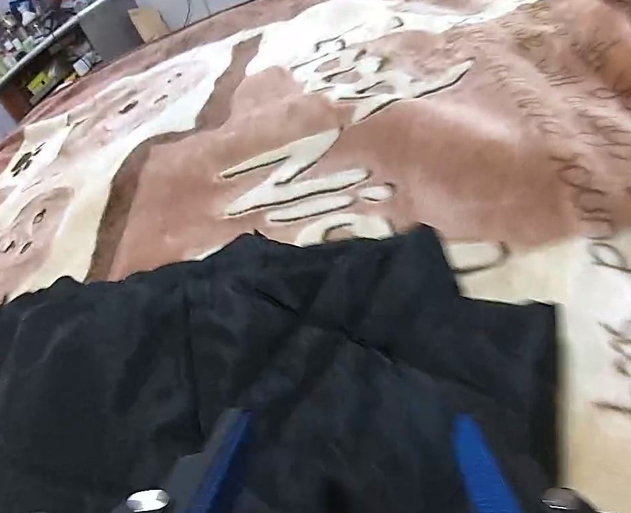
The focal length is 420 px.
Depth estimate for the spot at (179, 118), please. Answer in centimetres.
60.5 cm or so.
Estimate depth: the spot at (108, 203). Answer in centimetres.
The depth is 51.6 cm.
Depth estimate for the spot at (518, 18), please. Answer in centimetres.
Depth: 47.5 cm.
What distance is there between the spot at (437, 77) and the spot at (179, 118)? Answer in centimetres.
~38.8 cm
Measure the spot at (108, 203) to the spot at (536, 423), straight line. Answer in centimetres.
Roughly 54.4 cm in a straight line.
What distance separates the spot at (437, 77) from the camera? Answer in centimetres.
Maybe 43.5 cm.
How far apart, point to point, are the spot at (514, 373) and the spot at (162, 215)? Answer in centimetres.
That's roughly 40.0 cm.
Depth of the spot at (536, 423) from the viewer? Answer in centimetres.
I'd estimate 17.4 cm.
